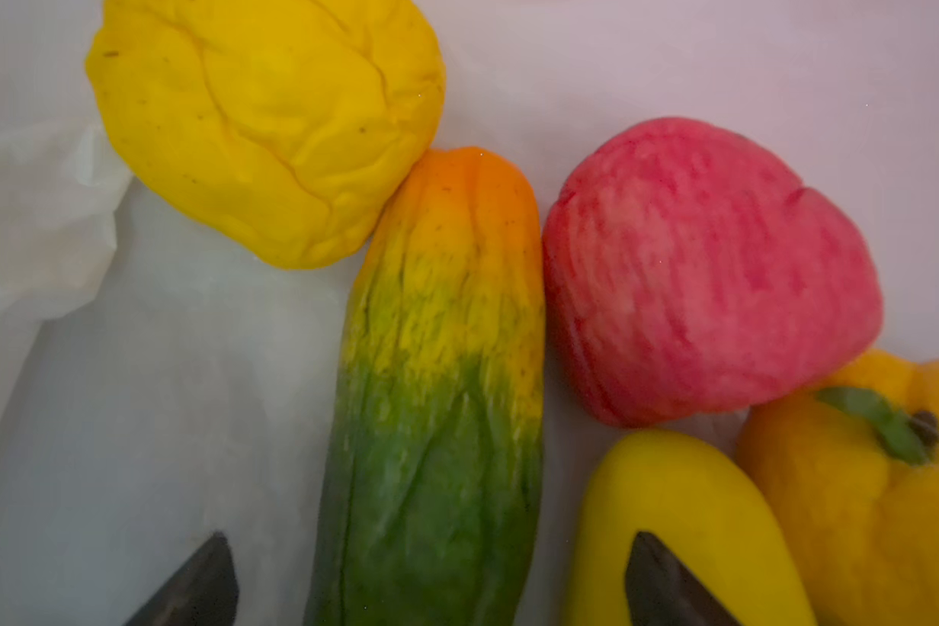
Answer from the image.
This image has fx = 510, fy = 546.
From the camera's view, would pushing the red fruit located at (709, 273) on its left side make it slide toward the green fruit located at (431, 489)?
no
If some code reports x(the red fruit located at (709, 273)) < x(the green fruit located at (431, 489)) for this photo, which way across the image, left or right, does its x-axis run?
left
